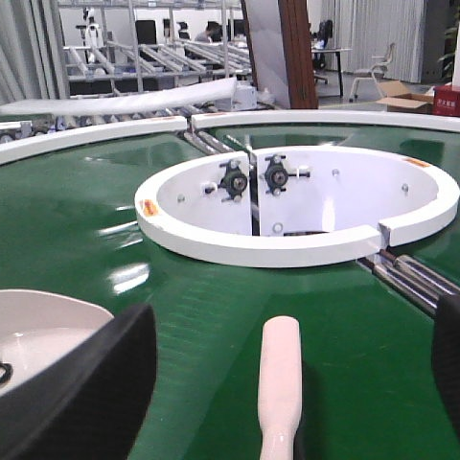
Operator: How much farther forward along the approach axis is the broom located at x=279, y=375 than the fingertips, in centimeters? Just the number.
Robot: 24.0
